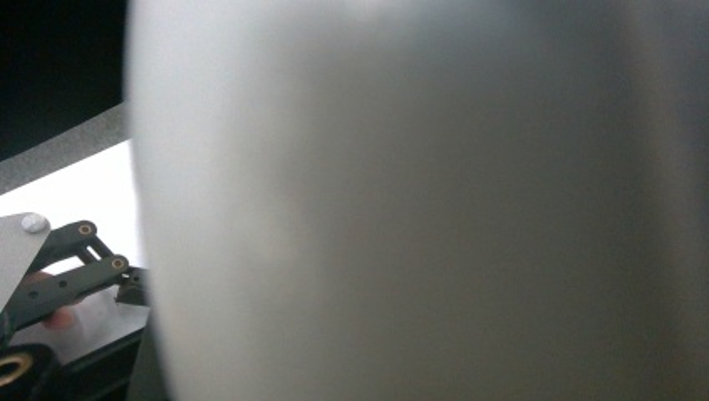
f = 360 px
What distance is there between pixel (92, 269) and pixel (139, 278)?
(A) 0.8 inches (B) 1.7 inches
A
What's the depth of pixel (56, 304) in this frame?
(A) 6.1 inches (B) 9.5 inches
A
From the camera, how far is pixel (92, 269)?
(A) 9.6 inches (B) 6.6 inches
B
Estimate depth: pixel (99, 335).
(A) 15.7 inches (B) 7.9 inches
B
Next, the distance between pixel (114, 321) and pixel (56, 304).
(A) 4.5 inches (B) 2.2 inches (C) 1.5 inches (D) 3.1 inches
B
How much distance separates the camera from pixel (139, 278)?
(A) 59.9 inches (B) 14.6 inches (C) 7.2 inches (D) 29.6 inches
C
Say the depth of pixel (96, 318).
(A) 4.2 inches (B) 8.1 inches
B
